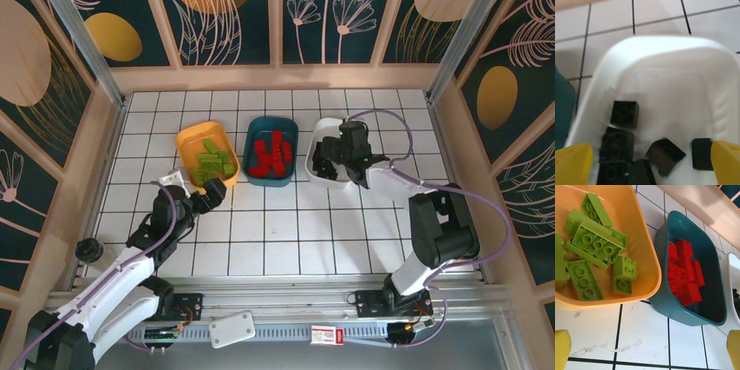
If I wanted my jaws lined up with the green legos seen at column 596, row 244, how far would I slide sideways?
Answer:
Left by 0.072 m
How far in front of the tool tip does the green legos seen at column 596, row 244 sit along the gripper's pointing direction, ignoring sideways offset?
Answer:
0.153 m
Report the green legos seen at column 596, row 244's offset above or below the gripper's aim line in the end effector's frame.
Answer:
Up by 0.017 m
